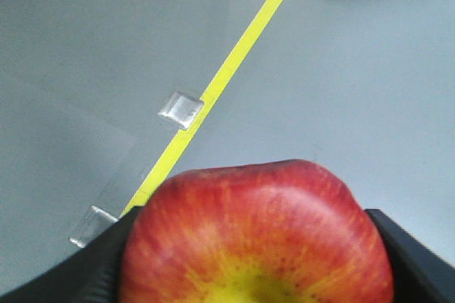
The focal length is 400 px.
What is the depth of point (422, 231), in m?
1.063
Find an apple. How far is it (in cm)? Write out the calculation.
Position in the image: (260, 253)
Edge pixels: (124, 251), (385, 251)
Size in pixels = 385 - 124 = 261 px
Real size ≈ 6.6 cm
Depth = focal length × real size / size in pixels = 400 × 6.6 / 261 = 10.1 cm
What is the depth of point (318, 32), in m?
1.373
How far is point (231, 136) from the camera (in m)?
1.234
